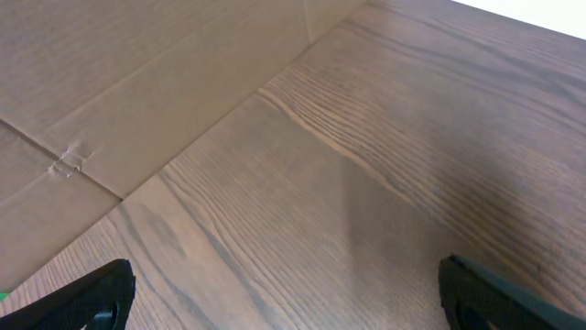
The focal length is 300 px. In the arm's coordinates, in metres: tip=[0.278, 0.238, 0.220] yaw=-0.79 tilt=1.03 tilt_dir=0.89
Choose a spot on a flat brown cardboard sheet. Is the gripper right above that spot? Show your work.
Flat brown cardboard sheet: pixel (137, 82)
Where the gripper would land: (333, 327)
Gap right in the picture ≈ -0.203 m
Gap up in the picture ≈ 0.241 m
Picture right, in the arm's axes = (cos(yaw), sin(yaw)) = (cos(-0.79), sin(-0.79)) = (0.704, -0.710)
Picture up, in the arm's axes = (-sin(yaw), cos(yaw)) = (0.710, 0.704)
Move = gap right * picture right + gap up * picture up = -0.203 * (0.704, -0.710) + 0.241 * (0.710, 0.704) = (0.028, 0.314) m
New position = tip + move = (0.278, 0.238) + (0.028, 0.314) = (0.306, 0.552) m
Distance to move = sqrt(0.028^2 + 0.314^2) = 0.315 m
Lined up (within 0.02 m)? 0.315 >= 0.02, so no
